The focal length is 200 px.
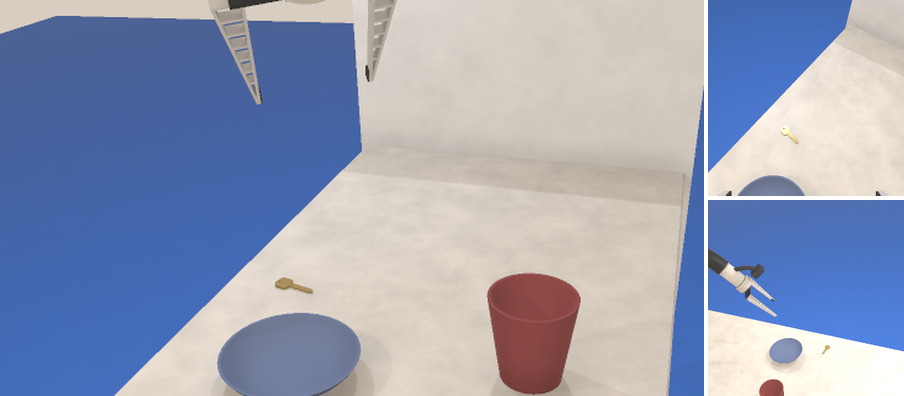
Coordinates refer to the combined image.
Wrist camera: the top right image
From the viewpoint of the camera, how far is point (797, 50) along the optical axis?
5.411ft

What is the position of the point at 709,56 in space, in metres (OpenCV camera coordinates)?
(-0.755, -0.330, 1.569)

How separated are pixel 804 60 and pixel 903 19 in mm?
1055

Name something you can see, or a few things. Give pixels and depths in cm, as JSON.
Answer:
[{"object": "key", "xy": [787, 132], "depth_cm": 46.4}]

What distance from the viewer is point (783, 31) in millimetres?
1775

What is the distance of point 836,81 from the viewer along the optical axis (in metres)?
0.560

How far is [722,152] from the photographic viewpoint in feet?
3.808

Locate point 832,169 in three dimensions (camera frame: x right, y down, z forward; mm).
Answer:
(58, 153, 426)

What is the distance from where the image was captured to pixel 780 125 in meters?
0.477

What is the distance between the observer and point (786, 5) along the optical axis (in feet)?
6.569

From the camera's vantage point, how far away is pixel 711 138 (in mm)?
1203

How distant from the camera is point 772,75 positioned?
1.493 metres
